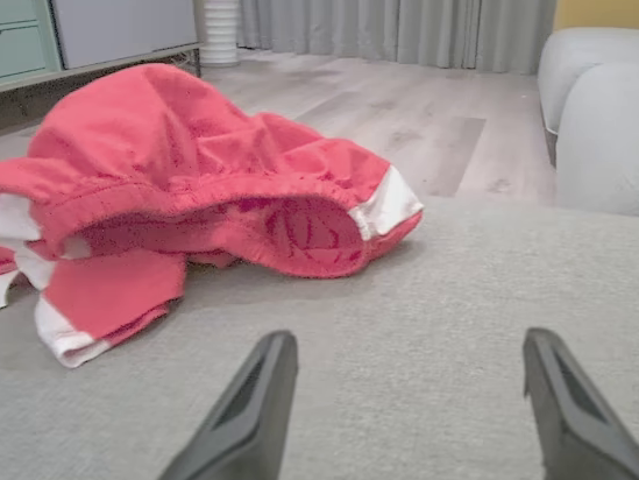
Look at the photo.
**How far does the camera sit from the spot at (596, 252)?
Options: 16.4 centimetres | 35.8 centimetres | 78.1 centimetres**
35.8 centimetres

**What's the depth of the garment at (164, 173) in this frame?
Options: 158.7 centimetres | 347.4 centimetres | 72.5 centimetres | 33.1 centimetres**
33.1 centimetres

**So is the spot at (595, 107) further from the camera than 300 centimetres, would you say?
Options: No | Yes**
No

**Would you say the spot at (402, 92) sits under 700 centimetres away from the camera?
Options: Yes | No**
Yes

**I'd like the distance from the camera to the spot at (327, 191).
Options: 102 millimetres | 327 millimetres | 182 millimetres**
327 millimetres

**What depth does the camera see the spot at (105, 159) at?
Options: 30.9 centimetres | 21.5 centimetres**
30.9 centimetres

